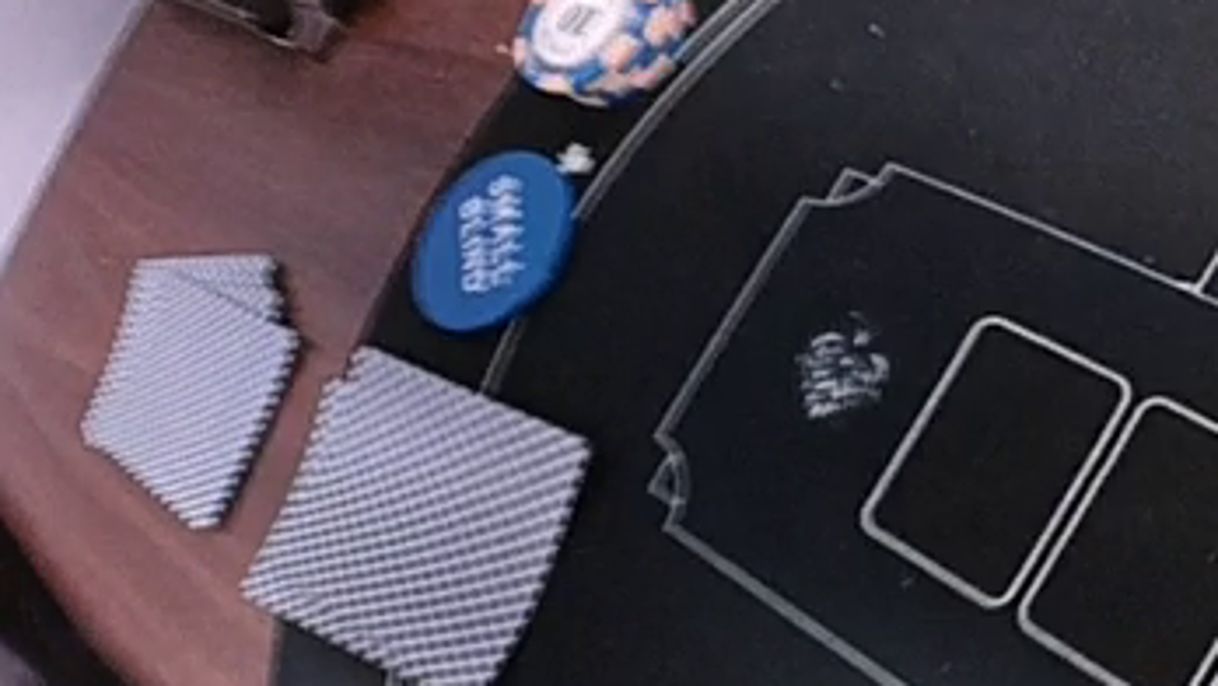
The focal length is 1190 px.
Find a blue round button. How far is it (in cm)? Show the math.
Pixel: (495, 239)
Endpoints: (422, 314), (561, 175)
Size in pixels = √((561 - 422)² + (314 - 175)²) = 197 px
Real size ≈ 4.9 cm
Depth = focal length × real size / size in pixels = 1190 × 4.9 / 197 = 29.6 cm
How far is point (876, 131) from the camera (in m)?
0.240
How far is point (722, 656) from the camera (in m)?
0.223
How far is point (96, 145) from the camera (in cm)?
45.5
